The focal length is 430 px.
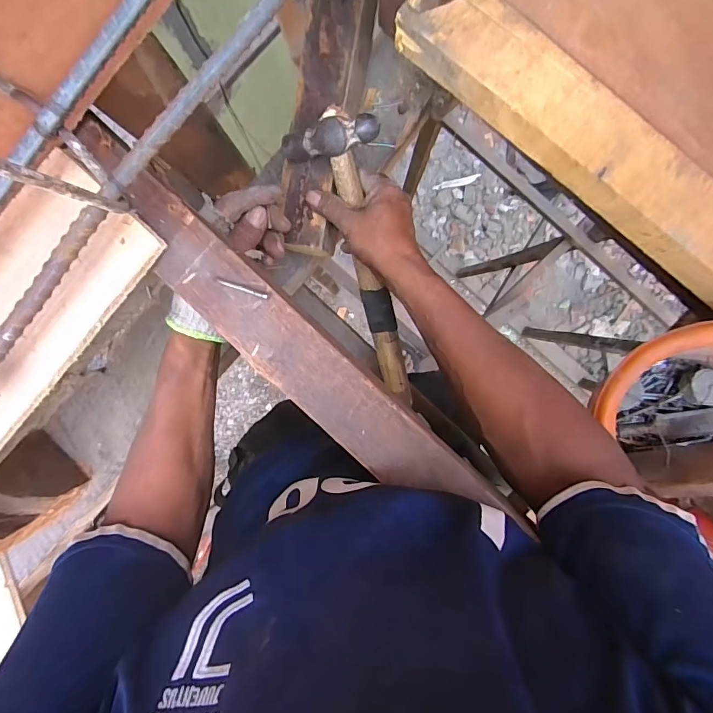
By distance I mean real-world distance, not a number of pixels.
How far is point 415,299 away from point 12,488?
47.7 centimetres

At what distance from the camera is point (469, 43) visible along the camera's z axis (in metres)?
0.34

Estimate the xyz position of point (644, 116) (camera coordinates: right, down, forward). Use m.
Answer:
(0.225, -0.188, 0.338)

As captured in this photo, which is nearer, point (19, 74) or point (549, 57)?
point (19, 74)

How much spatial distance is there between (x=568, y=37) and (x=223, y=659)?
0.47 m

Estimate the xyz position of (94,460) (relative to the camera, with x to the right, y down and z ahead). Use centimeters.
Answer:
(-34.0, 13.5, 56.4)

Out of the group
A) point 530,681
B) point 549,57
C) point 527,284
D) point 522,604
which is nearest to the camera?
point 530,681

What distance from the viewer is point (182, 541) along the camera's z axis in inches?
15.41

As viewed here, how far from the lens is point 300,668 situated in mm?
205

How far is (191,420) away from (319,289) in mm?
691

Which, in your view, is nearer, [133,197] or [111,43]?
[111,43]

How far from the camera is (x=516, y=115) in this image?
348 millimetres

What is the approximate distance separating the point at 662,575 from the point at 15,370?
42.2 cm

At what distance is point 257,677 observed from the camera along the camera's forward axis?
202 mm

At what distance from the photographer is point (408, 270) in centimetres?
38.9

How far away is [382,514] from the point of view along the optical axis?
0.893ft

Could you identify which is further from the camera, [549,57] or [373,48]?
[373,48]

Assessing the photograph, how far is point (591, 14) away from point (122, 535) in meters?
0.53

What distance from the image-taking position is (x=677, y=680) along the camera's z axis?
186 mm

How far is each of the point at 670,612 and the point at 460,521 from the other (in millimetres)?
108

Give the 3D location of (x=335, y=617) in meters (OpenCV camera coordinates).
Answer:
(-0.011, 0.133, 0.226)

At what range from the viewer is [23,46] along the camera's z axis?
0.23 metres

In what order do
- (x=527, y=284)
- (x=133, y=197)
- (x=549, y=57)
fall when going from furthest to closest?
1. (x=527, y=284)
2. (x=549, y=57)
3. (x=133, y=197)
